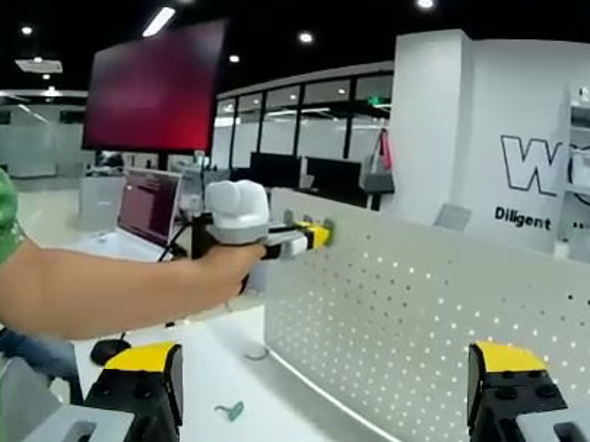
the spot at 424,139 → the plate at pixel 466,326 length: 251.0 centimetres
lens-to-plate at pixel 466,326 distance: 31.7 centimetres
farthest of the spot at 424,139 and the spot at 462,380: the spot at 424,139
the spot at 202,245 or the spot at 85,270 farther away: the spot at 202,245
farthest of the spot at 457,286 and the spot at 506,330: the spot at 457,286
